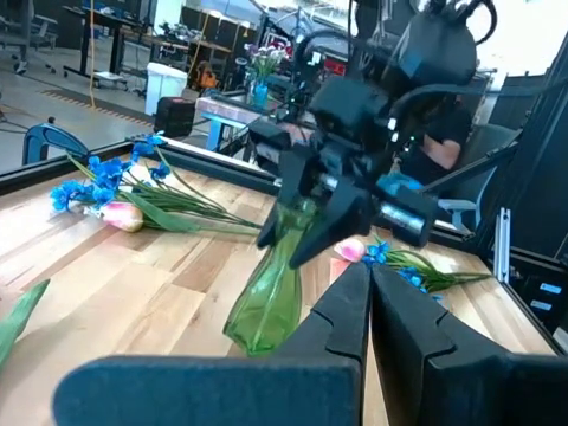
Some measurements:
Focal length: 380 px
<question>Rotate the picture 90 degrees clockwise. Does the green vase end up below or above the broad leaf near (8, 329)?
1: above 2: below</question>
<answer>2</answer>
<question>Suppose someone exchanges the positions of the green vase and the broad leaf; where would the broad leaf sit relative to the green vase in the photo, left or right?
1: left 2: right</question>
<answer>2</answer>
